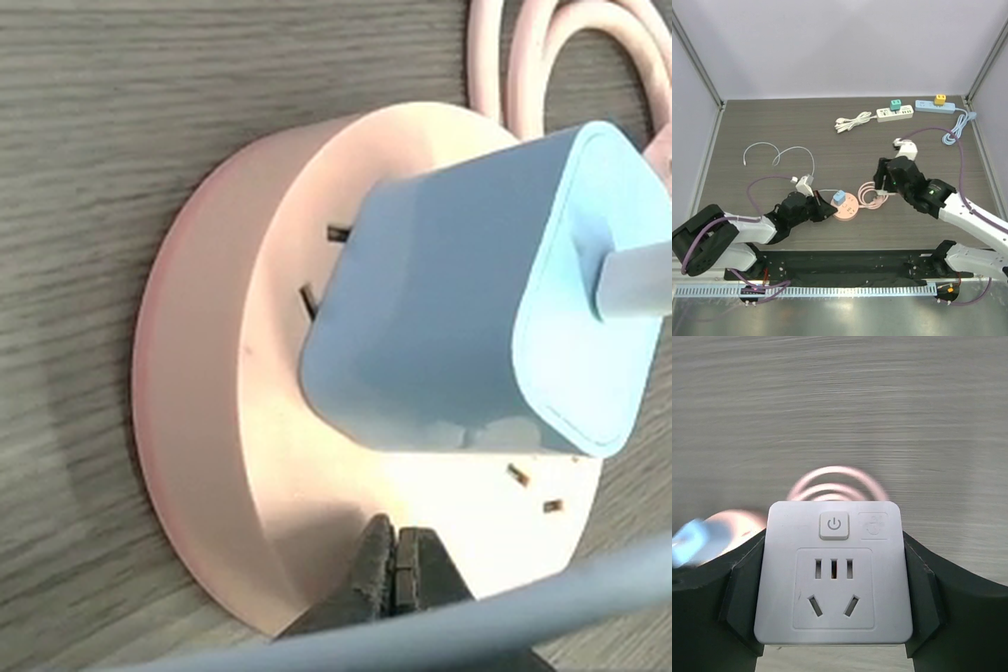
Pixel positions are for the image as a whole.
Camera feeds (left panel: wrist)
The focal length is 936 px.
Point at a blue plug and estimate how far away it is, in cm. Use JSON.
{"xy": [490, 293], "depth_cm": 11.6}
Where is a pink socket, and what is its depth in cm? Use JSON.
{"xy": [241, 390], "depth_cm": 13.1}
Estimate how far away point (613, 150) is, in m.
0.123
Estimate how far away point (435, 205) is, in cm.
13.0
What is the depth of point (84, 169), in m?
0.143
